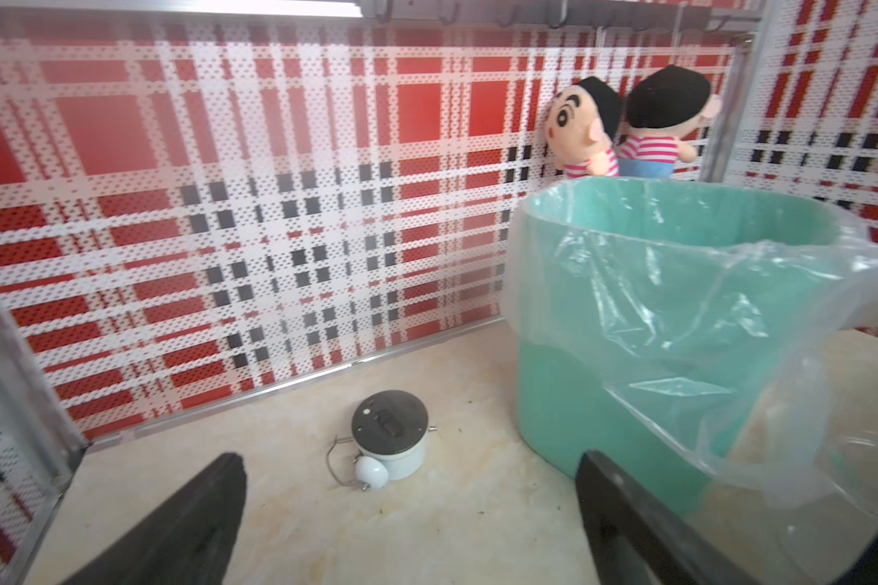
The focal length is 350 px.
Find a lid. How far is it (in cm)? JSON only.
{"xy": [390, 417], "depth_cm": 39.3}
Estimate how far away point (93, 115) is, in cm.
35.3
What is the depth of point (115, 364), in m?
0.448
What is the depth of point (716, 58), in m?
0.665
